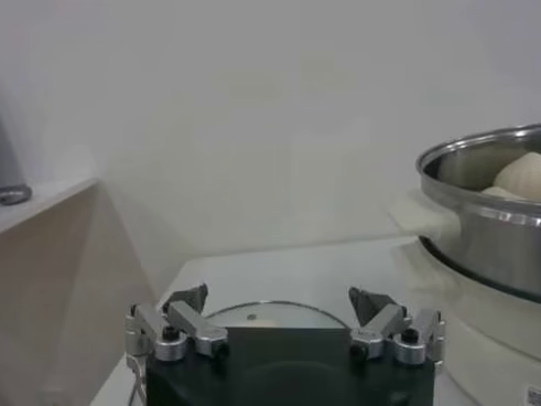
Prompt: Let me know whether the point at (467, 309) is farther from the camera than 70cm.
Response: No

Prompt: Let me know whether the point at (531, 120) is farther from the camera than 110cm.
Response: No

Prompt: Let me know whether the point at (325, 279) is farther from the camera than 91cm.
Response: No

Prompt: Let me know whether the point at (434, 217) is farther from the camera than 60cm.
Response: No

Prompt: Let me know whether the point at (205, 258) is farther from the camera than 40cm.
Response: Yes

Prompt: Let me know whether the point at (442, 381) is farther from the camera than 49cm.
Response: No

